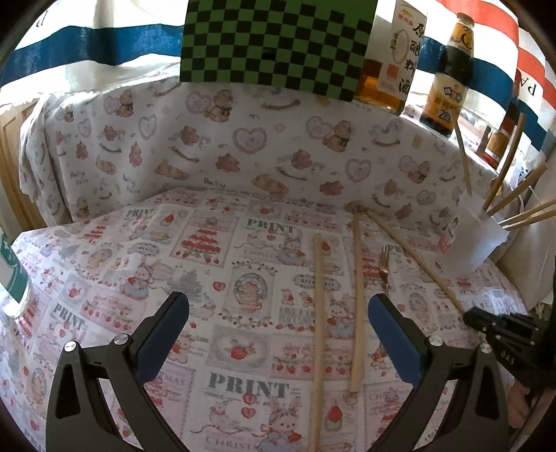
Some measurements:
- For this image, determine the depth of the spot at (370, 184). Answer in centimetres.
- 25.5 centimetres
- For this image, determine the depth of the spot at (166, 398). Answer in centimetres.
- 9.4 centimetres
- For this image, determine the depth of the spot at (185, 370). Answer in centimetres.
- 11.3 centimetres
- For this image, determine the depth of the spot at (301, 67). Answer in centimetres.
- 15.1 centimetres
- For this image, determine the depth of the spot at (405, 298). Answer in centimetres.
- 18.7 centimetres
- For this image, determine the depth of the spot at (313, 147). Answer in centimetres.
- 22.2 centimetres
